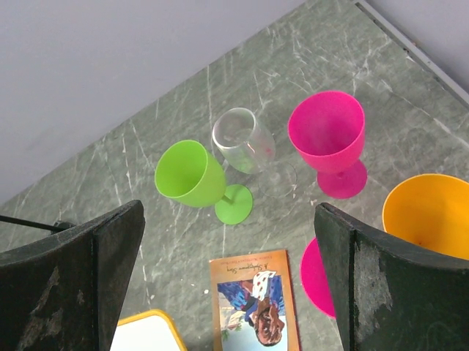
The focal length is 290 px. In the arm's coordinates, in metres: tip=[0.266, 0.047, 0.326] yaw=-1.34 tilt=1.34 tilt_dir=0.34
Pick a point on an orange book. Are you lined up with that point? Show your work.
Orange book: at (254, 318)
Where the gripper would land, going straight down: (306, 251)
Error right in the picture: about -0.121 m
Error up in the picture: about -0.064 m
Picture right, in the arm's axes = (cos(yaw), sin(yaw)) = (cos(-1.34), sin(-1.34)) = (0.229, -0.973)
Picture up, in the arm's axes = (-sin(yaw), cos(yaw)) = (0.973, 0.229)
Move = error right * picture right + error up * picture up = -0.121 * (0.229, -0.973) + (-0.064) * (0.973, 0.229) = (-0.090, 0.103) m
New position = tip + move = (0.266, 0.047) + (-0.090, 0.103) = (0.176, 0.150) m
Length of the move = sqrt((-0.090)^2 + 0.103^2) = 0.137 m
Lined up (within 0.02 m)? 0.137 >= 0.02, so no
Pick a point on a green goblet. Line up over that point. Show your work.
Green goblet: at (189, 175)
Where the gripper would land, going straight down: (306, 251)
Error right in the picture: about -0.177 m
Error up in the picture: about 0.133 m
Picture right, in the arm's axes = (cos(yaw), sin(yaw)) = (cos(-1.34), sin(-1.34)) = (0.229, -0.973)
Picture up, in the arm's axes = (-sin(yaw), cos(yaw)) = (0.973, 0.229)
Move = error right * picture right + error up * picture up = -0.177 * (0.229, -0.973) + 0.133 * (0.973, 0.229) = (0.089, 0.203) m
New position = tip + move = (0.266, 0.047) + (0.089, 0.203) = (0.355, 0.250) m
Length of the move = sqrt(0.089^2 + 0.203^2) = 0.222 m
Lined up already (within 0.02 m)? 0.222 >= 0.02, so no
